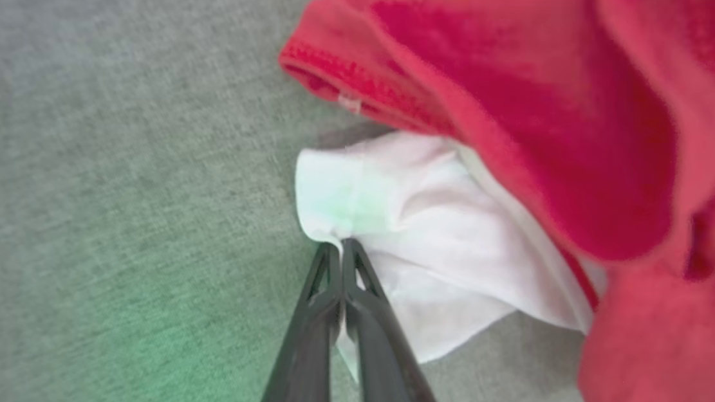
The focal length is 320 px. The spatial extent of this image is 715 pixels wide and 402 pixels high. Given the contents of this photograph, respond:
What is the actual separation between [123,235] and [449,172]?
10.3 cm

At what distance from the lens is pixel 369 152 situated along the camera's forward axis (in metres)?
0.10

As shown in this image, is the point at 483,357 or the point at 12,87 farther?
the point at 483,357

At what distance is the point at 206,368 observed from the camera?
0.10 metres

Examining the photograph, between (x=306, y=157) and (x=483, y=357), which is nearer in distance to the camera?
(x=306, y=157)

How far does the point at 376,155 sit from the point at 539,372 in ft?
0.37

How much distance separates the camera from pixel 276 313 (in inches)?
4.06

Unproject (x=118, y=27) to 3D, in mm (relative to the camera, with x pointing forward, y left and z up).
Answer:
(84, 68, 50)

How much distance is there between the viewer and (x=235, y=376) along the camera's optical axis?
0.341ft

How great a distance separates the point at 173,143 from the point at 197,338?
0.06 meters

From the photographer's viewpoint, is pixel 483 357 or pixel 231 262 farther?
pixel 483 357

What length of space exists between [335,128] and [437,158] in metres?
0.03

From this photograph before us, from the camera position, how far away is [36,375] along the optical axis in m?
0.09

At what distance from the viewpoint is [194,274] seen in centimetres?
9.6

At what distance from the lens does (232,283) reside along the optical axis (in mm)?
99

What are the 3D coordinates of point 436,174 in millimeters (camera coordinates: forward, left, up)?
(102, -25, 8)

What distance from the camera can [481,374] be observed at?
12.4 cm

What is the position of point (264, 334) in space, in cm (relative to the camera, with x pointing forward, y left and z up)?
(10.4, 3.1, -4.5)

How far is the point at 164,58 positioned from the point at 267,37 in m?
0.03

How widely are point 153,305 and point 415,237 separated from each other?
0.09 metres

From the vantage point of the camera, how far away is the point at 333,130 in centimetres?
9.8
